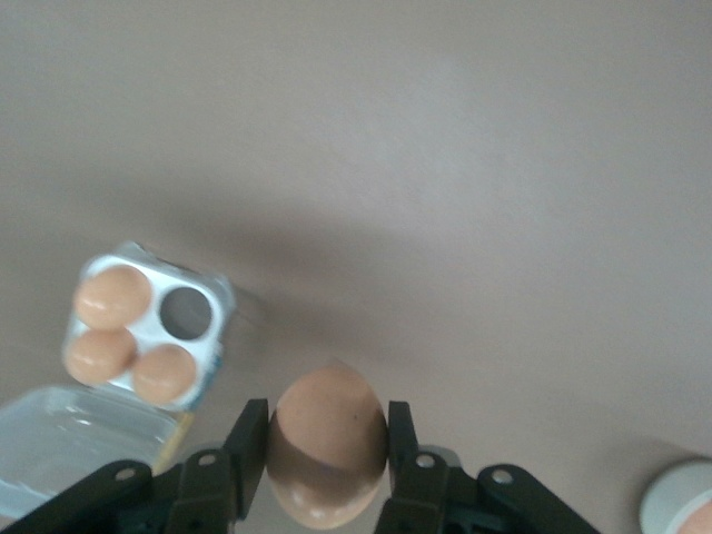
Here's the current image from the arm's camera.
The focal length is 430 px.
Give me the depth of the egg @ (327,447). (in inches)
5.4 inches
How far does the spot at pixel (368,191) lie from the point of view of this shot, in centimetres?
32.6 centimetres
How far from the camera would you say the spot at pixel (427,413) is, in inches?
14.0 inches
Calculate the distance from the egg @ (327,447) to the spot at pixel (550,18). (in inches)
12.8 inches
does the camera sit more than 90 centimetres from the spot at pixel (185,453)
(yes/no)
no
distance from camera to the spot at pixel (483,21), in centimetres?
30.6 centimetres
